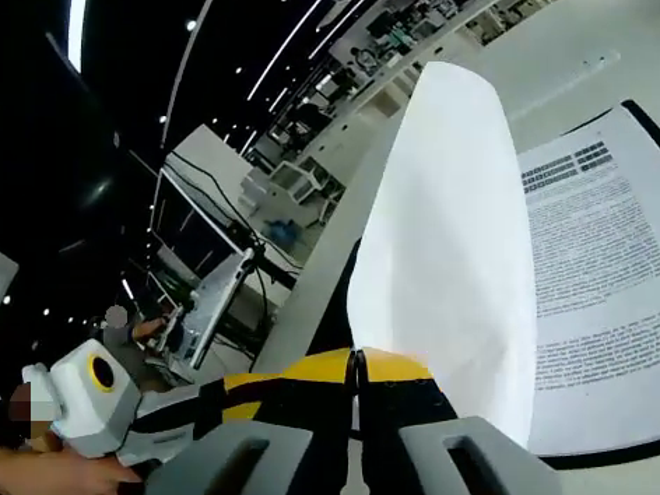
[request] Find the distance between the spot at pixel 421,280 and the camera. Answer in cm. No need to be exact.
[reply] 14 centimetres
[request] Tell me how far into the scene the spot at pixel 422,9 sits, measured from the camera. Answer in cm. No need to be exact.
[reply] 330 centimetres
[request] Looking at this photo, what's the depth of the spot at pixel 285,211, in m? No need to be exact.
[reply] 3.80 metres
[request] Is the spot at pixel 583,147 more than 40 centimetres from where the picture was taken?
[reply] No
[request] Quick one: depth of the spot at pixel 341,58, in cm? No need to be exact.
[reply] 492 centimetres
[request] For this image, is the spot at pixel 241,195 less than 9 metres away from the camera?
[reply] Yes
